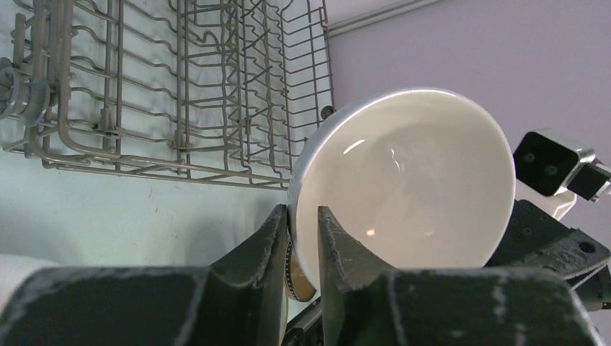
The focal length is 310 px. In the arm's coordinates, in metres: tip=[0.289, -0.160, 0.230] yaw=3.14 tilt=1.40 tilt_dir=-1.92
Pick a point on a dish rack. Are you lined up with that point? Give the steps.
Dish rack: at (162, 89)
Going straight down, the gripper lands at: (57, 234)
Error right in the picture ≈ 0.067 m
Error up in the picture ≈ 0.169 m
Picture right, in the arm's axes = (cos(yaw), sin(yaw)) = (cos(3.14), sin(3.14)) = (-1.000, 0.002)
Picture up, in the arm's axes = (-sin(yaw), cos(yaw)) = (-0.002, -1.000)
Move = error right * picture right + error up * picture up = 0.067 * (-1.000, 0.002) + 0.169 * (-0.002, -1.000) = (-0.067, -0.169) m
New position = tip + move = (0.289, -0.160) + (-0.067, -0.169) = (0.222, -0.329) m
Length of the move = sqrt((-0.067)^2 + (-0.169)^2) = 0.182 m
Lined up (within 0.02 m)? 0.182 >= 0.02, so no
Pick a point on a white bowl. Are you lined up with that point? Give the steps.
White bowl: at (403, 165)
Going straight down, the gripper lands at: (57, 234)
Error right in the picture ≈ 0.033 m
Error up in the picture ≈ 0.026 m
Picture right, in the arm's axes = (cos(yaw), sin(yaw)) = (cos(3.14), sin(3.14)) = (-1.000, 0.002)
Picture up, in the arm's axes = (-sin(yaw), cos(yaw)) = (-0.002, -1.000)
Move = error right * picture right + error up * picture up = 0.033 * (-1.000, 0.002) + 0.026 * (-0.002, -1.000) = (-0.033, -0.026) m
New position = tip + move = (0.289, -0.160) + (-0.033, -0.026) = (0.256, -0.186) m
Length of the move = sqrt((-0.033)^2 + (-0.026)^2) = 0.042 m
Lined up (within 0.02 m)? 0.042 >= 0.02, so no
